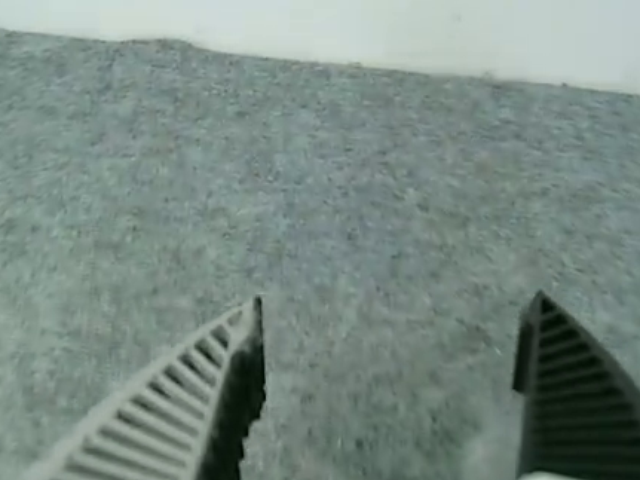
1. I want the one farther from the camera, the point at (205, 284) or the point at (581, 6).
the point at (581, 6)
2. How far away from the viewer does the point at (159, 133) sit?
about 0.333 meters
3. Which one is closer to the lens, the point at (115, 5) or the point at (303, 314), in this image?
the point at (303, 314)
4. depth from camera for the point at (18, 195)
about 0.303 meters
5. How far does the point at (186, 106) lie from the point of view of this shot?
about 0.347 meters
